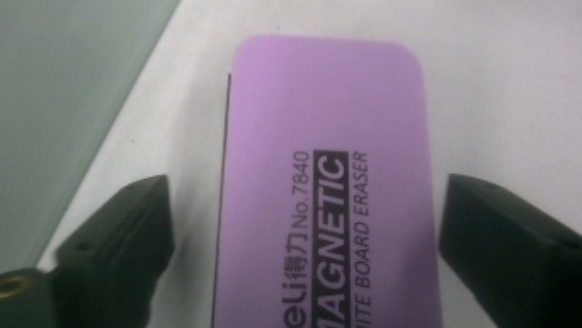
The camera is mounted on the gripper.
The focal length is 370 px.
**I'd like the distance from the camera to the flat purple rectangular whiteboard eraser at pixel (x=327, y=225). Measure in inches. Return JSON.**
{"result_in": 3.4}

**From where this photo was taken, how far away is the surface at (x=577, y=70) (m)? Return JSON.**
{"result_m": 0.144}

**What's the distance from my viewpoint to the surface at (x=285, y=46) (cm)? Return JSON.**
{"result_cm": 9.9}

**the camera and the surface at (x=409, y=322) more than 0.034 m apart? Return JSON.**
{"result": true}

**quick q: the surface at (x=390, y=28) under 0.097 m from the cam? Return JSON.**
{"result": false}

